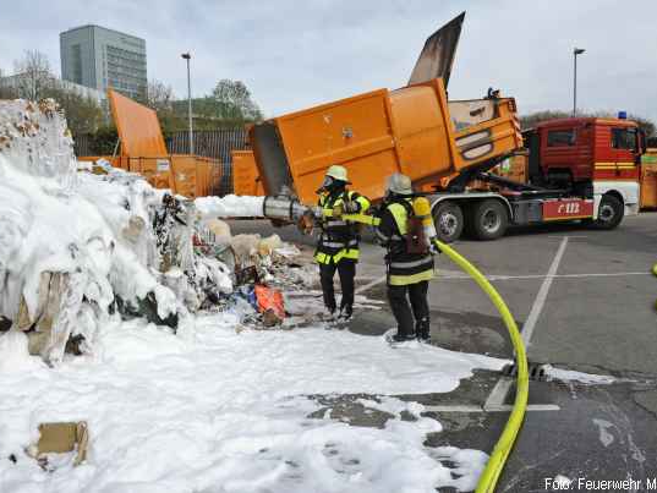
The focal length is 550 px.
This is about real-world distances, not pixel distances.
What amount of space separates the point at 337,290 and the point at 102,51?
3353 cm

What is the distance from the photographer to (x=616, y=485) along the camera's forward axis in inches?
104

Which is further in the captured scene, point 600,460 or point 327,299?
point 327,299

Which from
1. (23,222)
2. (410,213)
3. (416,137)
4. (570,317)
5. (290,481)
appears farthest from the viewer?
(416,137)

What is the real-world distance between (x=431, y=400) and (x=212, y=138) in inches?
1010

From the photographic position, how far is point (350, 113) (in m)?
9.73

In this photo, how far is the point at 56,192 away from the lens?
4.15m

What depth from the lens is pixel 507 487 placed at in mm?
2648

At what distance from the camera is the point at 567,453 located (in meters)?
2.95

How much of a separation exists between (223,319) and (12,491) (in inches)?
109

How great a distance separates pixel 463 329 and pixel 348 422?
2.54m

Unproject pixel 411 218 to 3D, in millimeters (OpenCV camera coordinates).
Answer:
(733, -248, 4820)

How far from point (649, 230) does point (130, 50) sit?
32.8 metres

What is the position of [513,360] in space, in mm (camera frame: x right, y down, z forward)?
(1519, 936, 4507)

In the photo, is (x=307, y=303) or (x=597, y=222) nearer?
(x=307, y=303)

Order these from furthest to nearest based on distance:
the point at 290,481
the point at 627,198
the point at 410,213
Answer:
1. the point at 627,198
2. the point at 410,213
3. the point at 290,481

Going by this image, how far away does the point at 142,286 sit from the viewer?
4470mm

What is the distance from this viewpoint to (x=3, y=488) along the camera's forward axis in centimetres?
248

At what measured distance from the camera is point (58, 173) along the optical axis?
433cm

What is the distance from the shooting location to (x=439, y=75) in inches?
436

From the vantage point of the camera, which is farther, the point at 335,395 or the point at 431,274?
the point at 431,274

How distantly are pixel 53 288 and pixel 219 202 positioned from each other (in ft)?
8.57

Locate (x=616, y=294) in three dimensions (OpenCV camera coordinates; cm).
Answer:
(360, 60, 687)
